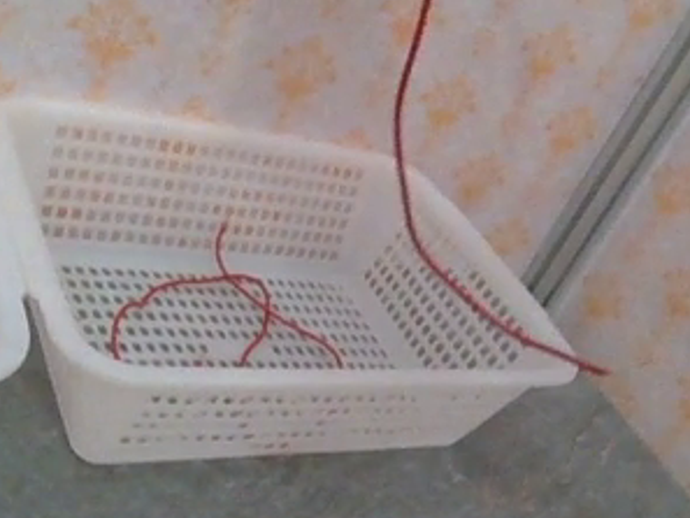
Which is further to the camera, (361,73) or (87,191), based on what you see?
(361,73)

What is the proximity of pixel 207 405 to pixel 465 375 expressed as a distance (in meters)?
0.154

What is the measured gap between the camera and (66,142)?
0.604 metres

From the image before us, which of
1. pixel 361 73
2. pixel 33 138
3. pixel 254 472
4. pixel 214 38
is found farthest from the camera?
pixel 361 73

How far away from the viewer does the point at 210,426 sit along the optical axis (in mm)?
487

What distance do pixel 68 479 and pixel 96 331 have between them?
0.121 m

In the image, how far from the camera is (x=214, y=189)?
0.678m

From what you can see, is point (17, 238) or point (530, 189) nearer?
point (17, 238)

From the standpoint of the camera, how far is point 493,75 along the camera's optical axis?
29.64 inches

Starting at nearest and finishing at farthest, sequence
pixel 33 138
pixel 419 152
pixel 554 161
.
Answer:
pixel 33 138
pixel 419 152
pixel 554 161

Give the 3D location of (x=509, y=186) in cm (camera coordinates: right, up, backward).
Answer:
(15.2, 6.6, -84.9)

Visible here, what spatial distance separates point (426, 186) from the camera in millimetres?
732

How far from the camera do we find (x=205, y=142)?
65.6 centimetres

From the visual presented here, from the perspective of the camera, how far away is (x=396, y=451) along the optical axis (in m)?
0.616

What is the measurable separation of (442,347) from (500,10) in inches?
10.40

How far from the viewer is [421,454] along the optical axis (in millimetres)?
626

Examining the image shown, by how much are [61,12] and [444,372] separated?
0.322 m

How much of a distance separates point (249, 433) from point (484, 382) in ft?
0.456

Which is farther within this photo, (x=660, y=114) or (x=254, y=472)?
(x=660, y=114)

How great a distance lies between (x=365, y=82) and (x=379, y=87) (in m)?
0.014

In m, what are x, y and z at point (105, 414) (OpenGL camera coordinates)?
(-0.119, -0.077, -0.449)

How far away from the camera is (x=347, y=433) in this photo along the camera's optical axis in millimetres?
557

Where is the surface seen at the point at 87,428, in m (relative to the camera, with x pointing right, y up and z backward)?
(-0.133, -0.087, -0.466)
